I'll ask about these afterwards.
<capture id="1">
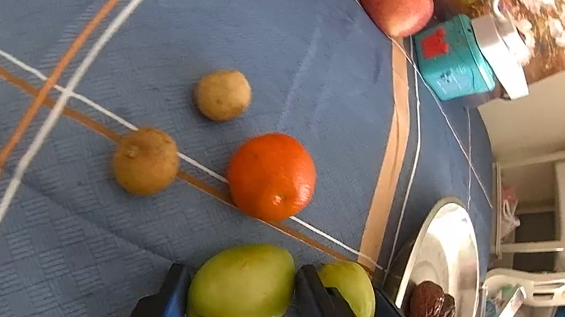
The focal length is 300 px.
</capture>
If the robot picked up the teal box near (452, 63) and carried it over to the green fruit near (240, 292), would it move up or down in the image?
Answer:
down
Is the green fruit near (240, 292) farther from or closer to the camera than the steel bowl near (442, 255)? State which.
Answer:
closer
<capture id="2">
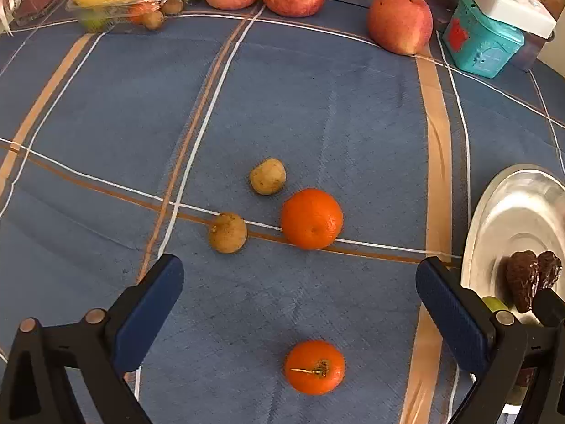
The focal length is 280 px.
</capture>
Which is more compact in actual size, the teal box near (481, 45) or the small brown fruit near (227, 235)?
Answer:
small brown fruit
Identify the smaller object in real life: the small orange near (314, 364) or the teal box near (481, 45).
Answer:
small orange
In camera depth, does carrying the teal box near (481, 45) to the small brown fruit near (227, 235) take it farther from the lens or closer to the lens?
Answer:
closer
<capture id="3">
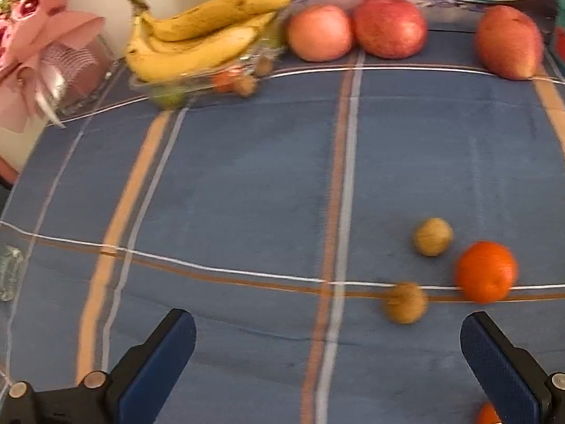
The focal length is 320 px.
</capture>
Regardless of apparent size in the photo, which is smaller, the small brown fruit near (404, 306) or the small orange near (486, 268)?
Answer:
small brown fruit
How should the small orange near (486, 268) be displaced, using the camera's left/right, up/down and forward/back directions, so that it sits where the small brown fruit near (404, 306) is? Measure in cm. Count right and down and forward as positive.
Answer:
(-4.7, 2.3, 1.2)
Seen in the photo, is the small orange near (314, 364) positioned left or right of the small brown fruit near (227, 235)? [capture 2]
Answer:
right
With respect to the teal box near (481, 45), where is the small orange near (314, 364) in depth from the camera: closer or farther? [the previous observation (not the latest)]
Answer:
closer
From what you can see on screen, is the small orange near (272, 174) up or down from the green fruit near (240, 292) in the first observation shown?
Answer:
up
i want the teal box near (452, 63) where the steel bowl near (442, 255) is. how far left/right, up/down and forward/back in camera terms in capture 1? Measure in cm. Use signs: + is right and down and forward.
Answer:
(-1.7, 20.6, 1.8)
